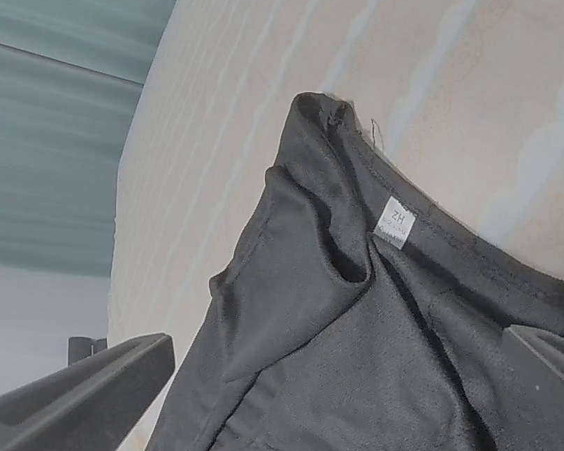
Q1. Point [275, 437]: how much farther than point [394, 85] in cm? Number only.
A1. 4.5

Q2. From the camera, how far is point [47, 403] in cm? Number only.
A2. 6.1

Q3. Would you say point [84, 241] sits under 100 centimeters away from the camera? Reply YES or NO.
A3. NO

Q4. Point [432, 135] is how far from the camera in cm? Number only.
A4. 15.4

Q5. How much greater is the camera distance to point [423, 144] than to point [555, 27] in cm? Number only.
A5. 5.9

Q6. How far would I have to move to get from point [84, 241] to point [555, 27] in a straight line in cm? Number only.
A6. 260.1

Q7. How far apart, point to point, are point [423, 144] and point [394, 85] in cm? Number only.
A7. 4.1

